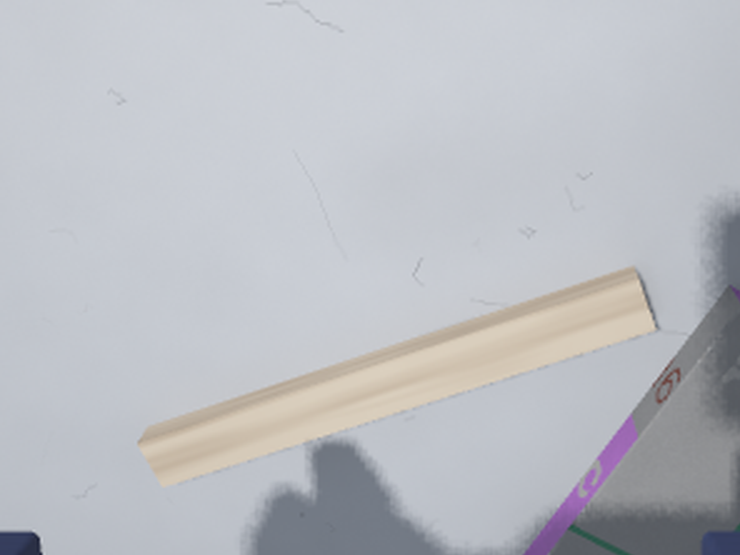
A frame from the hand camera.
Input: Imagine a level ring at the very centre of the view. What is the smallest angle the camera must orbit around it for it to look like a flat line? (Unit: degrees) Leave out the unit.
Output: 66
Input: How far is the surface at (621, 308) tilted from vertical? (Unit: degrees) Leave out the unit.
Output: 90
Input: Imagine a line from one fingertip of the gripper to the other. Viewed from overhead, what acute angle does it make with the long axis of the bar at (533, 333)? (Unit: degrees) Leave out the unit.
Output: 21
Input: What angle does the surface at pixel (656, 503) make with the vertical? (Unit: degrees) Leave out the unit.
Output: 90
